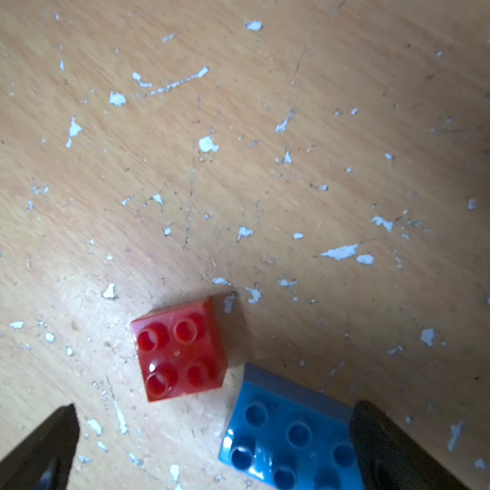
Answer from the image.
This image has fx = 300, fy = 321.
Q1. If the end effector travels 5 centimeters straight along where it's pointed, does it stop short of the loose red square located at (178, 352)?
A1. No.

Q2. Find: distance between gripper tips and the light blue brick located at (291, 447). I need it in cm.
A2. 3.6

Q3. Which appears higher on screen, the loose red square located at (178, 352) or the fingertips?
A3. The loose red square located at (178, 352).

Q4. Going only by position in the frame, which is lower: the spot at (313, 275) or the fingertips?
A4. The fingertips.

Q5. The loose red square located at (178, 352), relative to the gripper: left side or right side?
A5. left

